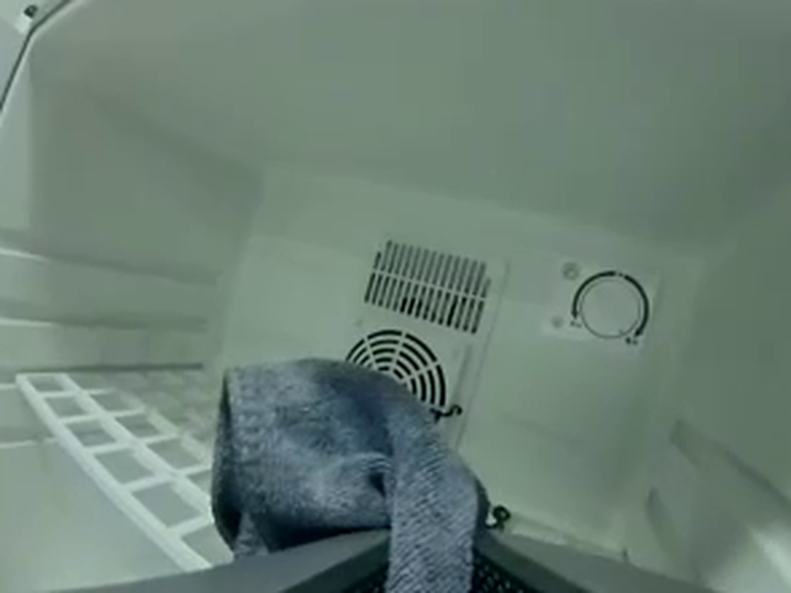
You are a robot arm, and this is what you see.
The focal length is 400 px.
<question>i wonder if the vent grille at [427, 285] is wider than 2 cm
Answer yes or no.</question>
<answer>yes</answer>
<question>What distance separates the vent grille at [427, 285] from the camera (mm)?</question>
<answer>276 mm</answer>
